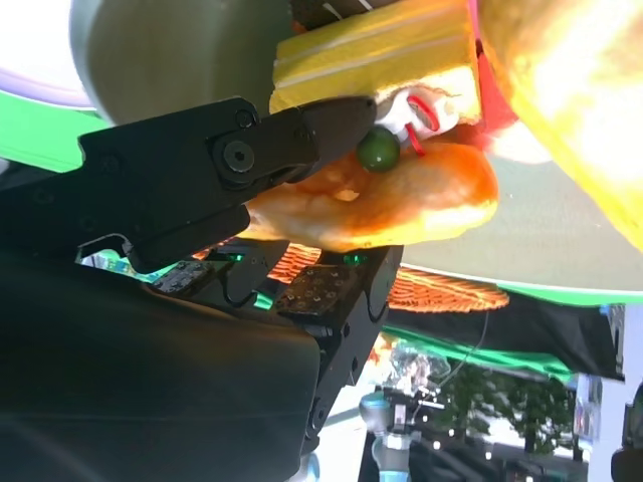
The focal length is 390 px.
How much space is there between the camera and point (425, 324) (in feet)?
2.956

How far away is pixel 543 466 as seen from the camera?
181.27 inches

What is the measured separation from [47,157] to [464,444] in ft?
17.856

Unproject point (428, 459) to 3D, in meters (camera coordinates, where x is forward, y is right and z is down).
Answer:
(4.920, 1.288, 2.793)

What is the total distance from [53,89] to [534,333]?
40.56 inches

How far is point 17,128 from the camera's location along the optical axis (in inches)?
15.12

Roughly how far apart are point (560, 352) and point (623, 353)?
0.206 meters

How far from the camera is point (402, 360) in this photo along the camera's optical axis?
937 millimetres

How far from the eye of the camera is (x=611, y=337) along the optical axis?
0.984m

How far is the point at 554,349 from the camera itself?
37.20 inches

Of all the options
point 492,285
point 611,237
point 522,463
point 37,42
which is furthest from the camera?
point 522,463

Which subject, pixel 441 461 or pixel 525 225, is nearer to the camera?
pixel 525 225

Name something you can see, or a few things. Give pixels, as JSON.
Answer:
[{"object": "yellow layered cake", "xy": [377, 55]}, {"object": "bread", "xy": [402, 201]}]

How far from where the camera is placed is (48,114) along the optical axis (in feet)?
1.105

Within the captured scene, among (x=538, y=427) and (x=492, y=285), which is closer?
(x=492, y=285)

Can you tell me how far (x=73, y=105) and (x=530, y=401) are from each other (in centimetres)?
485.1

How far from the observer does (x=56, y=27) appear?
213 mm

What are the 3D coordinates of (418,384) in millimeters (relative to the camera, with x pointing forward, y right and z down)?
(956, 224, 354)
